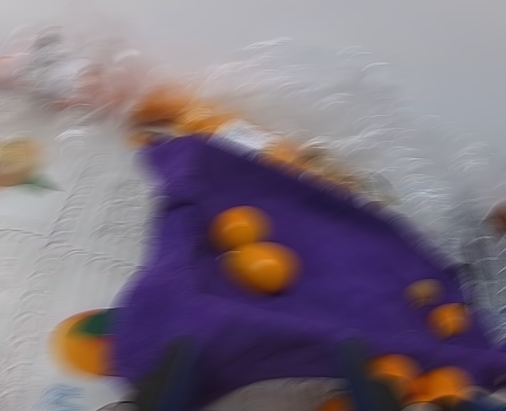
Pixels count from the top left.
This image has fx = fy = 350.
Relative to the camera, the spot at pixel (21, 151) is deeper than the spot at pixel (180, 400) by 13.5 centimetres.
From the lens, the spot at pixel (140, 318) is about 15.2 centimetres away.
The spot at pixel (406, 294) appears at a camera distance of 31.3 centimetres.
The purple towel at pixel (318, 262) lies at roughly 29.8 centimetres from the camera.
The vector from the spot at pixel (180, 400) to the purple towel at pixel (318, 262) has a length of 22.6 centimetres.
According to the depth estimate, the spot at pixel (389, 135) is 44.1 centimetres from the camera.
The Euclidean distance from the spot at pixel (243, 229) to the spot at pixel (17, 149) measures 18.5 centimetres.
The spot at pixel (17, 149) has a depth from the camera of 21.7 centimetres.
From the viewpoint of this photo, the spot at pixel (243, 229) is 23.7 centimetres away.
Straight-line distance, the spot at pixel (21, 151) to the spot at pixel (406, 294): 36.9 centimetres.
